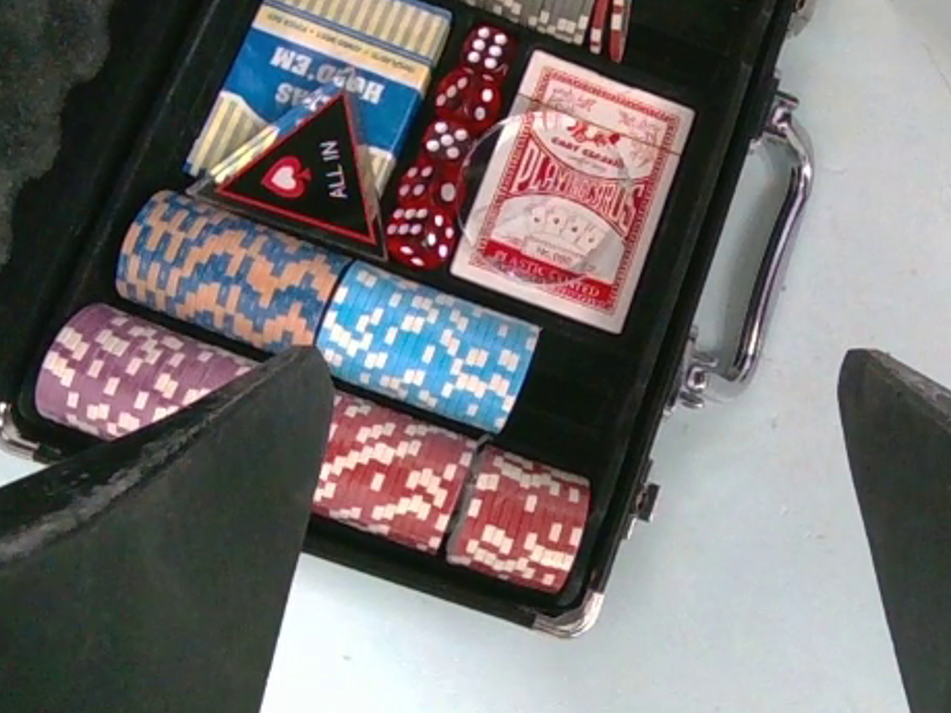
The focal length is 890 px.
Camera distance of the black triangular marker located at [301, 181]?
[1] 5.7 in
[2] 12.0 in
2

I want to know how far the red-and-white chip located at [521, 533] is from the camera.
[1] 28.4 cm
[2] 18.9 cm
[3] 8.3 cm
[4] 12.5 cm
1

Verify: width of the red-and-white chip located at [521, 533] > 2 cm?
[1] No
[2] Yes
2

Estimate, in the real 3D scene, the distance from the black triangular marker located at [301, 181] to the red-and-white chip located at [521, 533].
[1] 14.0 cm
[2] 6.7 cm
1

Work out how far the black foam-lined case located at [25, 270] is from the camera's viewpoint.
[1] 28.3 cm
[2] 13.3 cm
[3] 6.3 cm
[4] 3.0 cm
1

